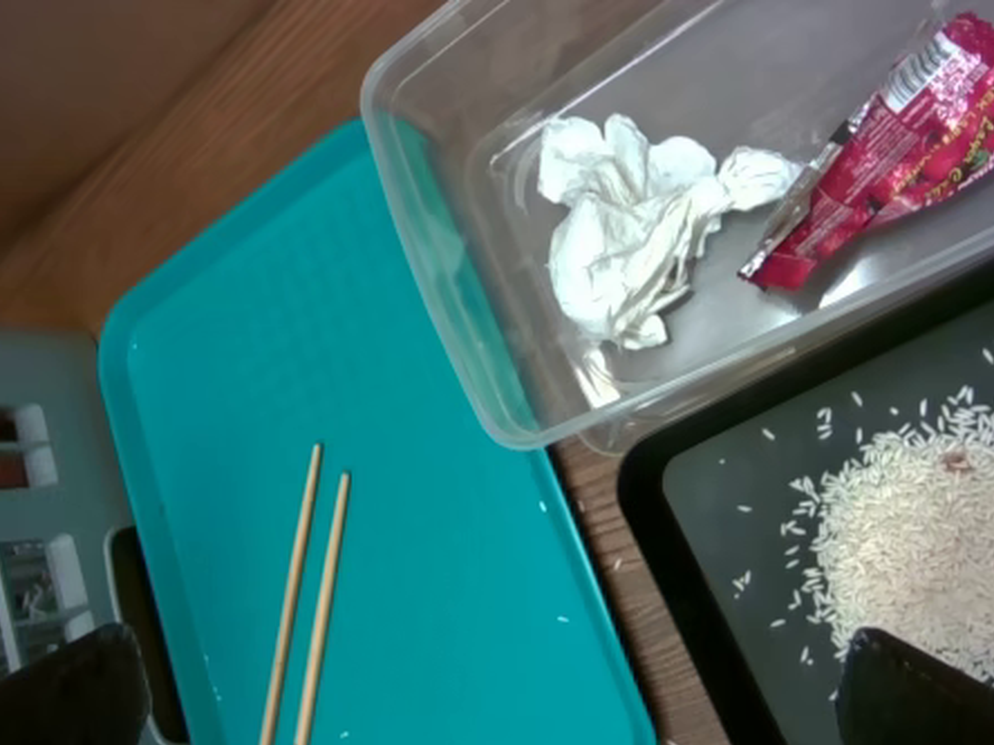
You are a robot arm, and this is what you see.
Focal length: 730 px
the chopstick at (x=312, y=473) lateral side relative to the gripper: left
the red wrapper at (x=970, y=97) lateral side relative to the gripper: right
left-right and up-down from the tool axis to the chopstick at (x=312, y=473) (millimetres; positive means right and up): -110, -156
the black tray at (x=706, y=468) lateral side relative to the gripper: right
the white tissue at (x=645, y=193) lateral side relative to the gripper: right
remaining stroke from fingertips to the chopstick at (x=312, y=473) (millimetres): 315
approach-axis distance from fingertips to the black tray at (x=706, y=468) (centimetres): 22.5
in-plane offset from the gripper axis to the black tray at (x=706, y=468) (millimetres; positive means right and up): 100, -99
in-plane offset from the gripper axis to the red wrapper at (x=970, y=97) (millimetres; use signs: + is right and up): 190, 62
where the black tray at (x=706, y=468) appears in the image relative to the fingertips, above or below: above
